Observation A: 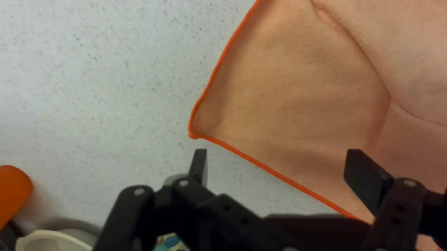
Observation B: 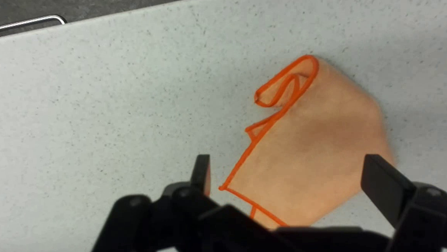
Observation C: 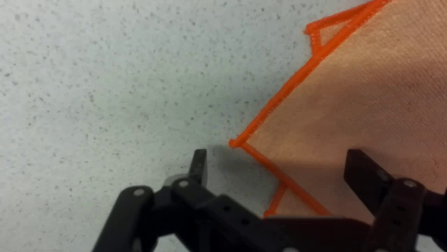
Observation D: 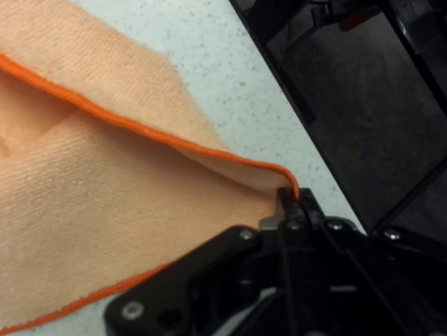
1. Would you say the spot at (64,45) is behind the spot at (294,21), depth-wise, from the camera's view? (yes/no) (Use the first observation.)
yes
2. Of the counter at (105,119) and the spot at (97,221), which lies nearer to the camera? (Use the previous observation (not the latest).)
the counter at (105,119)
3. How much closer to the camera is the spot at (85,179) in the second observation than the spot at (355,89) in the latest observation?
0.769 m
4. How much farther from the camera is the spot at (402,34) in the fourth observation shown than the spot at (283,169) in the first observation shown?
0.082 m
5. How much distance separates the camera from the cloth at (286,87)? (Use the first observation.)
about 0.226 m
